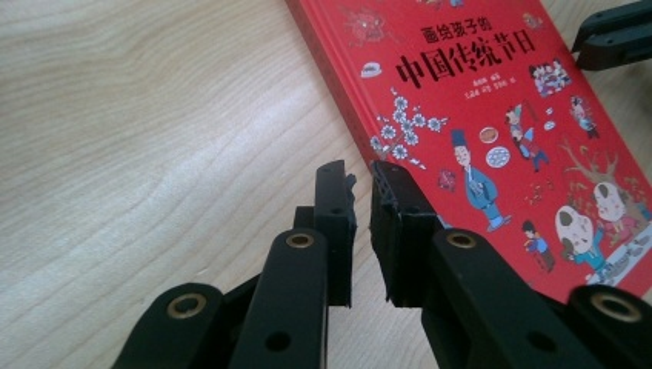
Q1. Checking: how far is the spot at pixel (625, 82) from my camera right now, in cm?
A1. 24.8 centimeters

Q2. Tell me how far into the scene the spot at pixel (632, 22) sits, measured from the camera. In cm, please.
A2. 19.6 centimeters

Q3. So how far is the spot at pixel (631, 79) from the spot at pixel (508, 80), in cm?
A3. 14.6 centimeters

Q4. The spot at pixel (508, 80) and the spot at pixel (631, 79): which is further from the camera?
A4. The spot at pixel (631, 79)

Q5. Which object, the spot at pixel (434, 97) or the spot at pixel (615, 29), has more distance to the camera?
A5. The spot at pixel (615, 29)

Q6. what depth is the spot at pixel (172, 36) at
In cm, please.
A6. 13.7 centimeters

